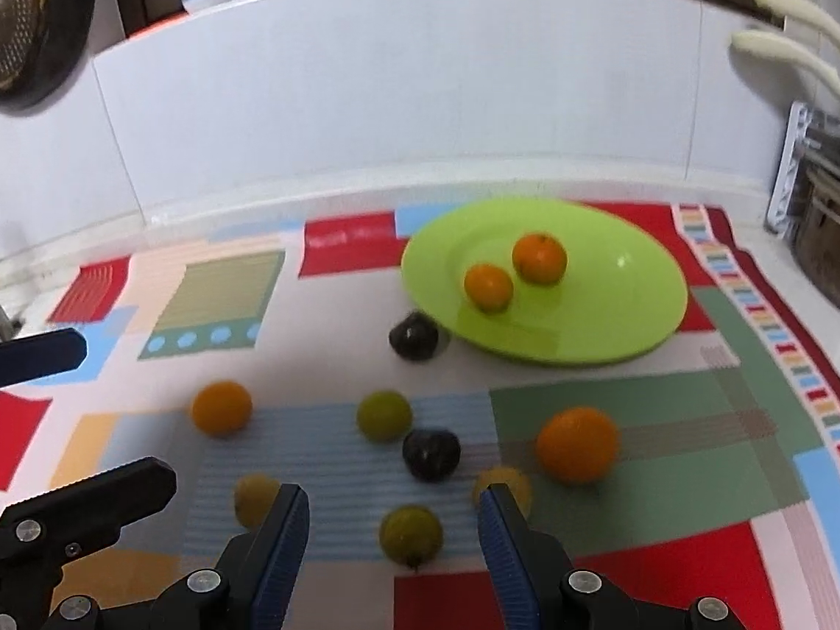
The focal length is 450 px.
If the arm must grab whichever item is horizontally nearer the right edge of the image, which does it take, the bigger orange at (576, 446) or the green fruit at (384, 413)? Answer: the bigger orange
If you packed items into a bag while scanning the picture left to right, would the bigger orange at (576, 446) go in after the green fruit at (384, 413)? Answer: yes
